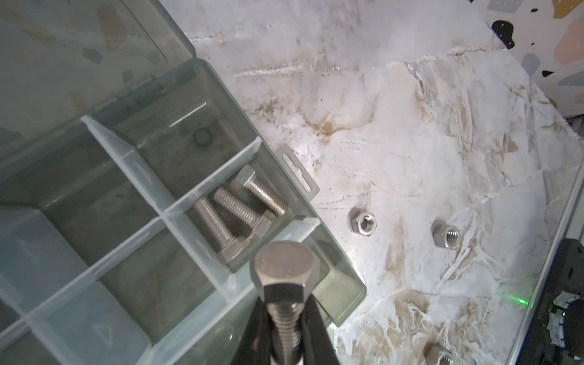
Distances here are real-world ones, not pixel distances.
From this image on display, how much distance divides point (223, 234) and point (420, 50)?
293 millimetres

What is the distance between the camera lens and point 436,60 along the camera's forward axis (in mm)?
250

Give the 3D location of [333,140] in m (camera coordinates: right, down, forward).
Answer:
(0.045, -0.048, 0.209)

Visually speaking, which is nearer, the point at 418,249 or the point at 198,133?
the point at 198,133

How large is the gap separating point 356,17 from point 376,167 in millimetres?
156

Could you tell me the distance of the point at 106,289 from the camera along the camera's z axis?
0.151m

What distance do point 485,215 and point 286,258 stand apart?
11.68 inches

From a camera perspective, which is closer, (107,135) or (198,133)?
(107,135)

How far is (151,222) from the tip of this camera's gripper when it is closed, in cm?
8.5

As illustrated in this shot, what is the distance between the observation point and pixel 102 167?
157mm

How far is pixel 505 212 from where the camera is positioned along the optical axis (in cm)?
26.0

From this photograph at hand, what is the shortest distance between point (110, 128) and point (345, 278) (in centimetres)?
19.6

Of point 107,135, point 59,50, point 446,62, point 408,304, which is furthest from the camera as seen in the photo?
point 446,62

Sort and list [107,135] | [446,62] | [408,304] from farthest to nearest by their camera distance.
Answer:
[446,62], [408,304], [107,135]

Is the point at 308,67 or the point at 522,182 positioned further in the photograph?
the point at 522,182

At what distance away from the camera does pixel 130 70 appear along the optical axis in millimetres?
168

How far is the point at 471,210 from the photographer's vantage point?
9.72 inches

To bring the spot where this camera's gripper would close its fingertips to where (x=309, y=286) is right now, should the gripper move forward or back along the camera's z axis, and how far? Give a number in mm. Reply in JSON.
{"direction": "back", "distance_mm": 21}

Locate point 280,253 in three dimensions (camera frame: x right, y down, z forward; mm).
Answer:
(-3, 23, 82)

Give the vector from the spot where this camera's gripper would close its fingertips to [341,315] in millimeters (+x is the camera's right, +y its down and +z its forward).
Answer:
(39, 31, 53)

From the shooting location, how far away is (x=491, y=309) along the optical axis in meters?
0.243

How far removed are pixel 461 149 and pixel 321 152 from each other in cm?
18.3

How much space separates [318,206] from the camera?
200 millimetres

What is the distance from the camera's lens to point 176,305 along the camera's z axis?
0.531 ft

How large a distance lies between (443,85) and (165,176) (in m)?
0.319

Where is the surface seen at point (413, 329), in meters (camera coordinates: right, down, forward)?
(0.131, 0.135, 0.216)

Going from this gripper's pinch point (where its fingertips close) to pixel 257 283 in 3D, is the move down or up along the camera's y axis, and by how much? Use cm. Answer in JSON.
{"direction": "up", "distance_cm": 2.0}
